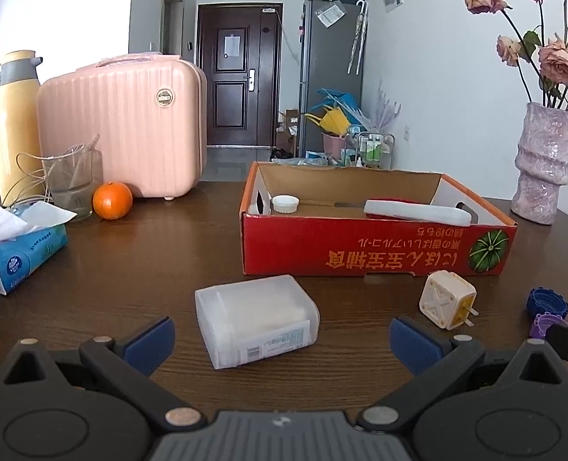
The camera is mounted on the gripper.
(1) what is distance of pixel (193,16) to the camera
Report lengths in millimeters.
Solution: Approx. 3852 mm
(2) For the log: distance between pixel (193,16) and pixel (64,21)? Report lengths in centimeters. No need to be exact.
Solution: Approx. 223 cm
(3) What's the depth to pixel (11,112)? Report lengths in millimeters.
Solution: Approx. 456 mm
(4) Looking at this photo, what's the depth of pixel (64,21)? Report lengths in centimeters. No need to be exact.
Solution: Approx. 205 cm
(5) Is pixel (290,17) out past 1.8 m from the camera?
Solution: Yes
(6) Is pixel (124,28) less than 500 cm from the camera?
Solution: Yes
